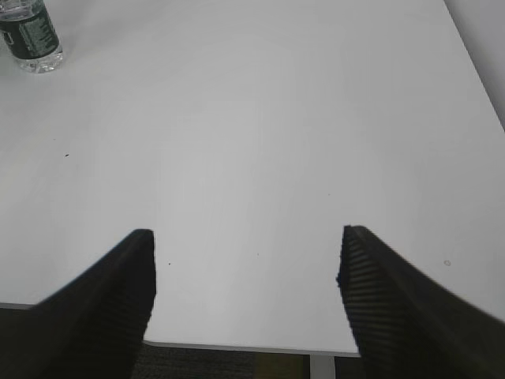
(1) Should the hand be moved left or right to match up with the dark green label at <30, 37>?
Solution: Left, I think.
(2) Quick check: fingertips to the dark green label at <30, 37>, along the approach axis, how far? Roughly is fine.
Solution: 375 millimeters ahead.
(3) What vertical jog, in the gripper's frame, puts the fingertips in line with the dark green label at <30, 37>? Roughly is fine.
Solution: Jog 32 millimeters up.
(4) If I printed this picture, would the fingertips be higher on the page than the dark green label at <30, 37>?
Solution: No.
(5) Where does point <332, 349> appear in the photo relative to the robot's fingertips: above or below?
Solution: Point <332, 349> appears below the robot's fingertips in the photo.
